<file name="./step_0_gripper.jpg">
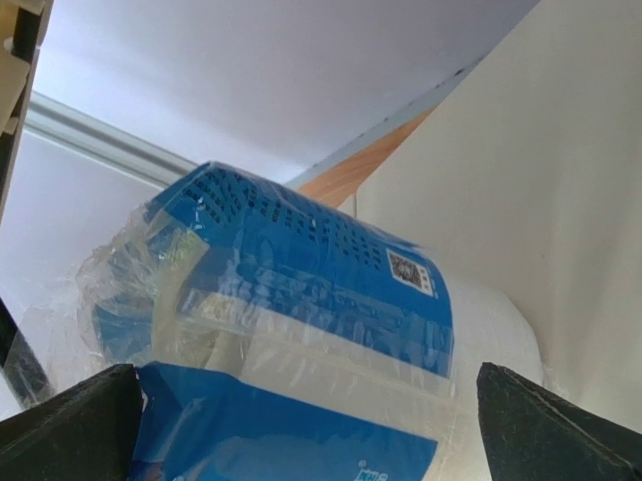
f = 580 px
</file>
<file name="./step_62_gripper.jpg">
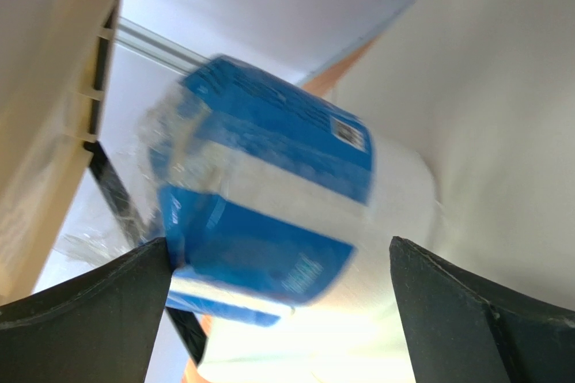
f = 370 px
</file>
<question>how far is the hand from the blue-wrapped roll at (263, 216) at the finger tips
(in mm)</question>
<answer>22 millimeters</answer>
